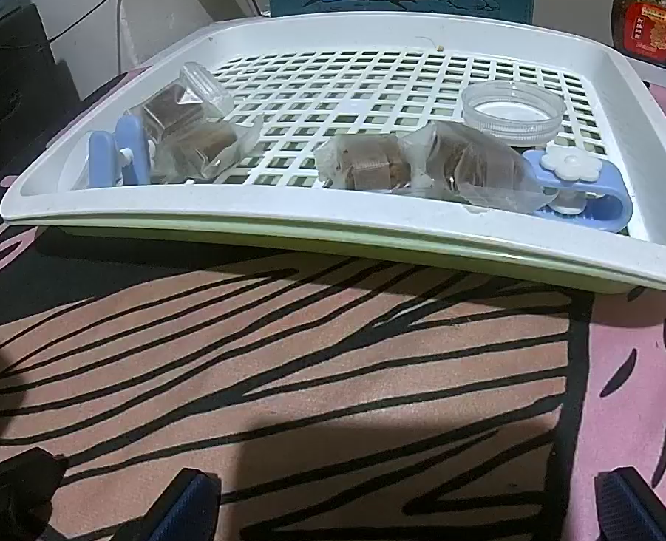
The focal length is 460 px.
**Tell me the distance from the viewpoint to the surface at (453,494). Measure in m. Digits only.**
0.10

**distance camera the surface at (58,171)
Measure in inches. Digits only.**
8

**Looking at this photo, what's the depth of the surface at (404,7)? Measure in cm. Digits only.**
38

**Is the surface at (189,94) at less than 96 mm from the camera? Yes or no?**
no

